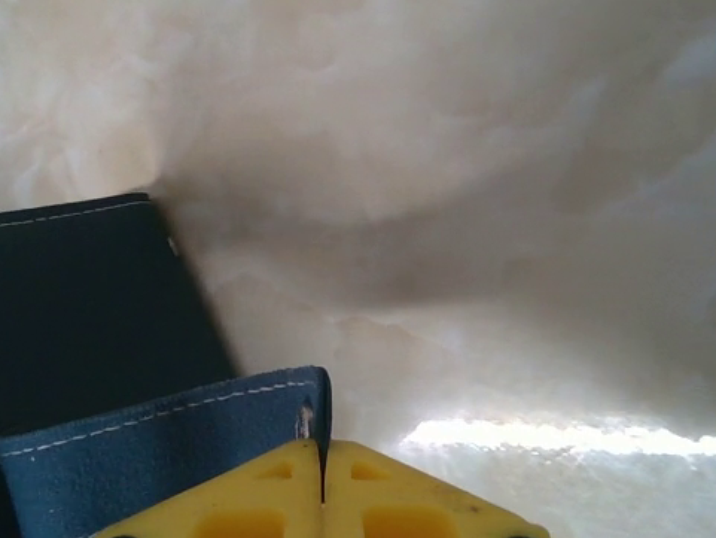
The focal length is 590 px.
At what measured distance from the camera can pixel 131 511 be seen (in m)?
0.100

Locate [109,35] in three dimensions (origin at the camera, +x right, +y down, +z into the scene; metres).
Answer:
(-0.066, -0.062, 0.149)

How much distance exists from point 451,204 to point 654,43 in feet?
0.136

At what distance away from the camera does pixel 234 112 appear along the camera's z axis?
13.4 cm

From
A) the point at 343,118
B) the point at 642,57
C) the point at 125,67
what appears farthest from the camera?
the point at 125,67

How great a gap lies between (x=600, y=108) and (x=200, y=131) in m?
0.091

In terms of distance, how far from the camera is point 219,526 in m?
0.070

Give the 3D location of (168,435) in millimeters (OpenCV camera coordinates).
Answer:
(-33, 29, 100)

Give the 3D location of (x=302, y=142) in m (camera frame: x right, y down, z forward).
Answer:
(-0.012, -0.028, 0.126)

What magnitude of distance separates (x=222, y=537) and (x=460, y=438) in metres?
0.066

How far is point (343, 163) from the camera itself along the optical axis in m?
0.122

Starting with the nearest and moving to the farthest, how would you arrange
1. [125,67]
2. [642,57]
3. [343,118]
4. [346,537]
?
[346,537] → [642,57] → [343,118] → [125,67]

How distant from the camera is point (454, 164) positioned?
0.359ft

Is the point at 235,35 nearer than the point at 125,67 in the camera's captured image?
Yes

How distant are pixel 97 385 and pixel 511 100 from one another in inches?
3.89

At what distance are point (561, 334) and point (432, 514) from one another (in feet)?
0.161

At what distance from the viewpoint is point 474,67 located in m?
0.103

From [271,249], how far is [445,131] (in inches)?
2.06

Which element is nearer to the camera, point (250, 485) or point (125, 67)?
point (250, 485)

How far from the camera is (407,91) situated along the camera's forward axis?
11.1cm

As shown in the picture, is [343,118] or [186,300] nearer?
[343,118]

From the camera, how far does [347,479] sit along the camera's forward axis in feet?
0.256

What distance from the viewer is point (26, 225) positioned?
119 millimetres
